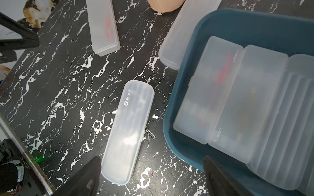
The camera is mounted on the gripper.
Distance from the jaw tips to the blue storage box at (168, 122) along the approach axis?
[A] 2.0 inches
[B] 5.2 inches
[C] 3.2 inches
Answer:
[C] 3.2 inches
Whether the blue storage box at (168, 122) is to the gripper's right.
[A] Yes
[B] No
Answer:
[A] Yes
